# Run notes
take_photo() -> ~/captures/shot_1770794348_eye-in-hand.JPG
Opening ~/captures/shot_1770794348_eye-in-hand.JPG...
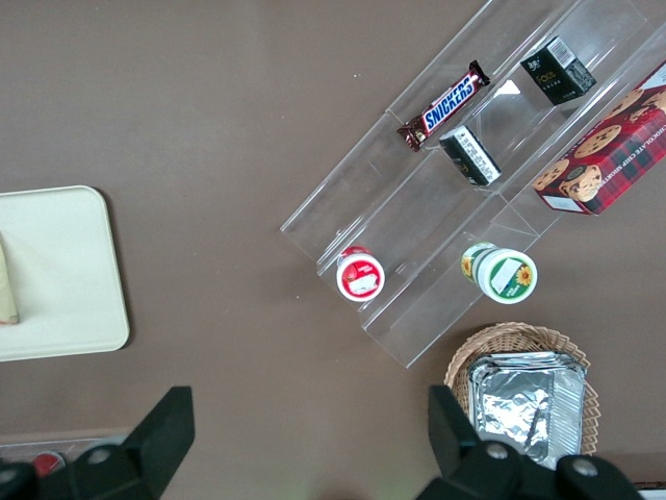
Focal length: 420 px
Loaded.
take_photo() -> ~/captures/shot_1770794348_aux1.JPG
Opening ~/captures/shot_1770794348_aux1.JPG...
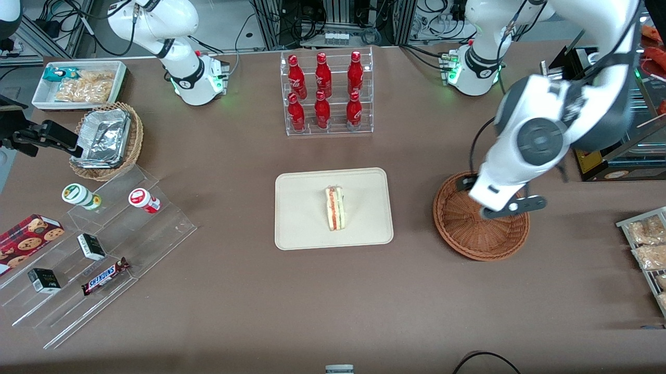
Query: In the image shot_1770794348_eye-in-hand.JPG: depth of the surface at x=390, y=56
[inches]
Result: About 22.9 in from the camera.
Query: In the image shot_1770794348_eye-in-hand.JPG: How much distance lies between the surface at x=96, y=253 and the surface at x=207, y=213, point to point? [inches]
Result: About 7.0 in.
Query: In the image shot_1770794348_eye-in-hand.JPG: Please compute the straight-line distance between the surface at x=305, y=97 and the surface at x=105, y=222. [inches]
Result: That's roughly 13.8 in.
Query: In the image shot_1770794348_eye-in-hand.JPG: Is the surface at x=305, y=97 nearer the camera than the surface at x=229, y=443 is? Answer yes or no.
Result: yes
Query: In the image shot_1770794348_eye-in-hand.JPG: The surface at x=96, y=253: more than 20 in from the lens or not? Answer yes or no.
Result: yes
